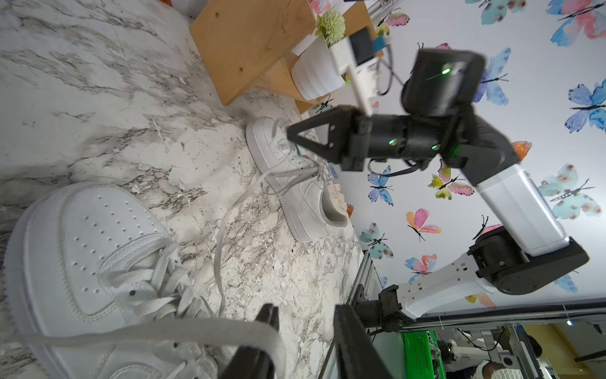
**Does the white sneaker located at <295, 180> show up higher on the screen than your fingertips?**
Yes.

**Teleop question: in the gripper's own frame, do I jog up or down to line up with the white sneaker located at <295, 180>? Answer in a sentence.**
In gripper coordinates, the vertical direction toward the white sneaker located at <295, 180> is down.

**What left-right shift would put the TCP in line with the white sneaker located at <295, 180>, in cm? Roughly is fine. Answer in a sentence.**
I need to move sideways to line up with the white sneaker located at <295, 180>, and the move is 2 cm left.

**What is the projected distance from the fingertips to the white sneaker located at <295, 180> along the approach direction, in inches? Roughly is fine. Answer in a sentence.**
Counting only the direction the gripper points, the white sneaker located at <295, 180> is ahead of the jaw tips by 13 in.

